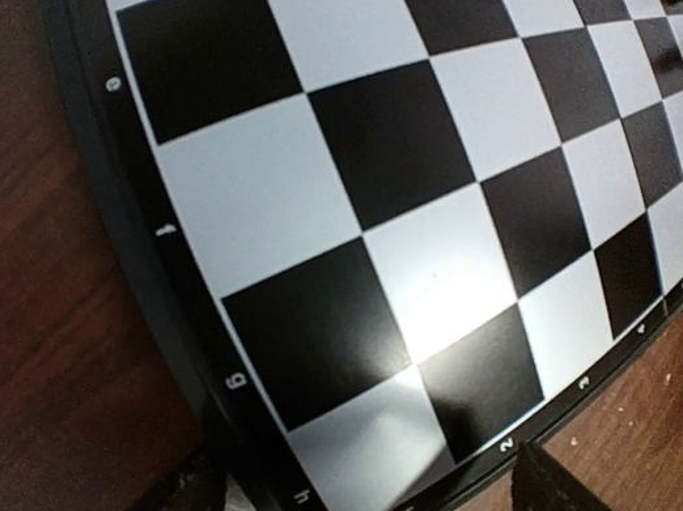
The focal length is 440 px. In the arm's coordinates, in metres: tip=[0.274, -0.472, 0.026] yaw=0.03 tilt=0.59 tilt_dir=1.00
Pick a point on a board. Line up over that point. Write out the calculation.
Board: pixel (394, 149)
Going straight down, the gripper lands at: (367, 464)
Gap right in the image ≈ 0.004 m
Gap up in the image ≈ 0.073 m
Image right, in the arm's axes = (cos(yaw), sin(yaw)) = (cos(0.03), sin(0.03)) = (1.000, 0.030)
Image up, in the arm's axes = (-sin(yaw), cos(yaw)) = (-0.030, 1.000)
Move = gap right × image right + gap up × image up = 0.004 × (1.000, 0.030) + 0.073 × (-0.030, 1.000) = (0.002, 0.073) m
Target = tip + move = (0.274, -0.472) + (0.002, 0.073) = (0.276, -0.399) m
Length of the move = √(0.002² + 0.073²) = 0.073 m
Lined up to begin with (within 0.02 m)? 0.073 ≥ 0.02, so no
